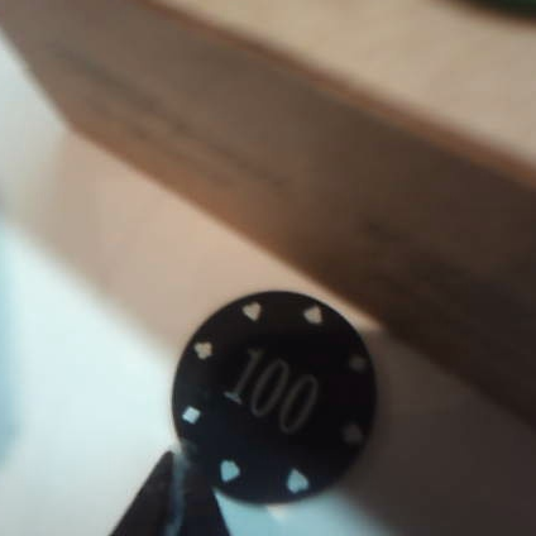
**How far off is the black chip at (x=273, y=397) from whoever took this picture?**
10.4 centimetres, roughly.

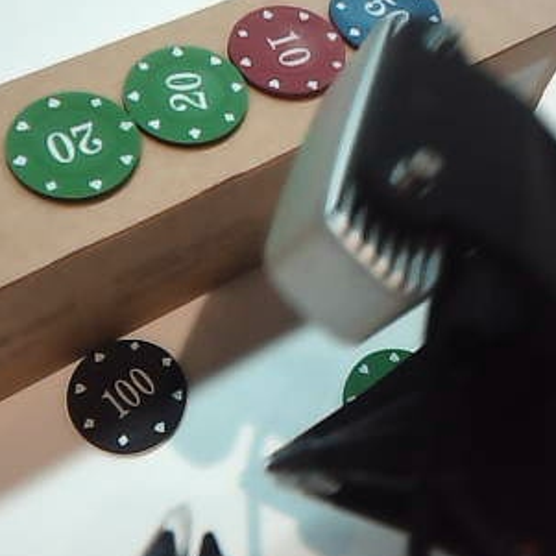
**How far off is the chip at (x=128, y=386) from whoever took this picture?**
27.6 centimetres, roughly.

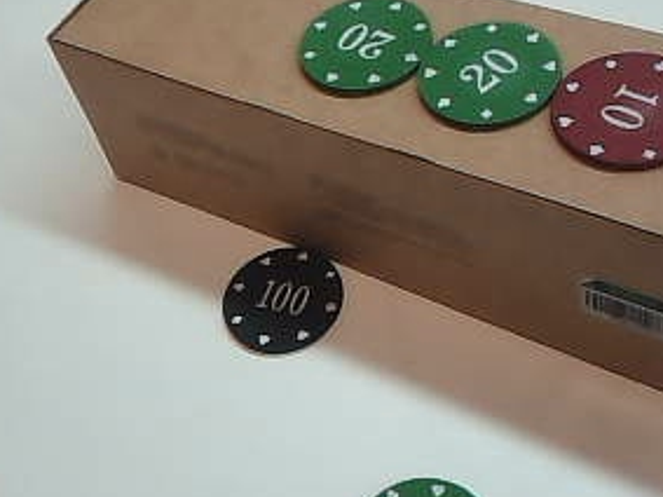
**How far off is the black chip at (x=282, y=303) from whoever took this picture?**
33.2 centimetres, roughly.

